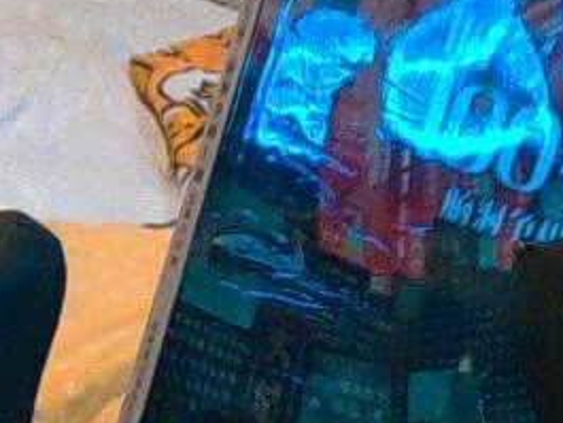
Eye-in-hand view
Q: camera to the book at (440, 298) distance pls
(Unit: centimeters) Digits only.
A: 25.5
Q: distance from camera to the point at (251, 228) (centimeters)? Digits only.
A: 23.5
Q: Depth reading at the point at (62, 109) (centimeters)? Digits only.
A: 94.1
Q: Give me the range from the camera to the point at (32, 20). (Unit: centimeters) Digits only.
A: 117.1
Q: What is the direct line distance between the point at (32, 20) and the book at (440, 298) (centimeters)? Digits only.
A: 103.7
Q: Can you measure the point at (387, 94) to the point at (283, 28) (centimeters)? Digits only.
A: 3.5
